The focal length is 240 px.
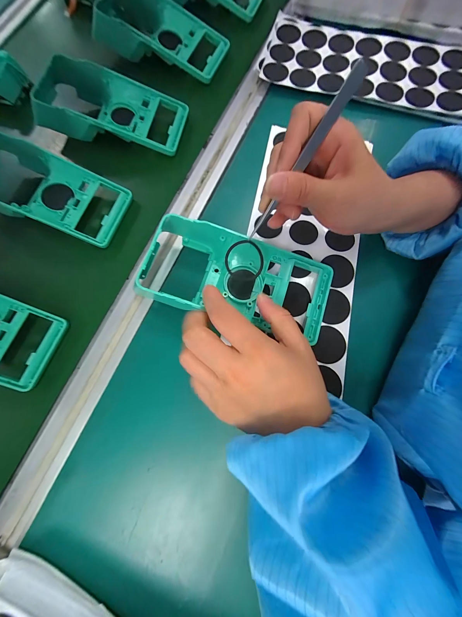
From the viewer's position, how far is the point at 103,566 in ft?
0.66

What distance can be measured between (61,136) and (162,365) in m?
0.34

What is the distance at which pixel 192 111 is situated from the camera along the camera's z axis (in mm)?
337

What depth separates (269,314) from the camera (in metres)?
0.18

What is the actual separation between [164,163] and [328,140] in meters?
0.24

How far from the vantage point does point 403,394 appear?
0.18m

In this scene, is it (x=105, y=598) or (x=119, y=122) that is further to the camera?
(x=119, y=122)

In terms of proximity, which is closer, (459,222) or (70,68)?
(459,222)

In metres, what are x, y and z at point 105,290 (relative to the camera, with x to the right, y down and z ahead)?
(-0.152, -0.022, 0.285)

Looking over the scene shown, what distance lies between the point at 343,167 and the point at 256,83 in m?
0.27

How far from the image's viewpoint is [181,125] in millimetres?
320

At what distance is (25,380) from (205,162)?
321mm

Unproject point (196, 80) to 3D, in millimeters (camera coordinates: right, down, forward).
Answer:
(-49, -326, 337)

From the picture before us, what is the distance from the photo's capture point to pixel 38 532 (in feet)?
0.68

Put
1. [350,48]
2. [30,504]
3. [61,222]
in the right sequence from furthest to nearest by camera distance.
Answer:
[350,48], [61,222], [30,504]

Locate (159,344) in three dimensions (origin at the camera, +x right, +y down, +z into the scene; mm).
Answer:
(-75, 38, 248)

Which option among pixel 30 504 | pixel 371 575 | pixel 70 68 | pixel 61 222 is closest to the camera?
pixel 371 575

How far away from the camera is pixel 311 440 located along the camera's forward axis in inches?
4.90

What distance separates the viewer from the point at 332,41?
1.101 feet

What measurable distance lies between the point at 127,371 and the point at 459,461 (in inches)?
10.15

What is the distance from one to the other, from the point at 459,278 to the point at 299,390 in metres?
0.16

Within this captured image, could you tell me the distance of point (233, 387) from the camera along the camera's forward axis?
0.15 m

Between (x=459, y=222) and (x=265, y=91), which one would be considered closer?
(x=459, y=222)
